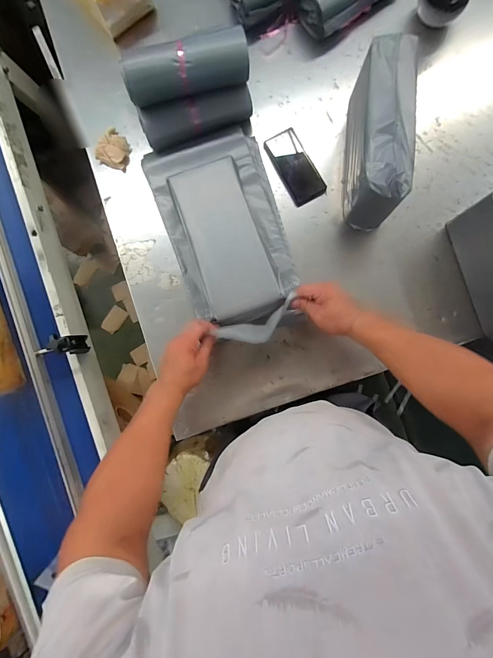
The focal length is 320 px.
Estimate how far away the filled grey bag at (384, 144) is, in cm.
62.9
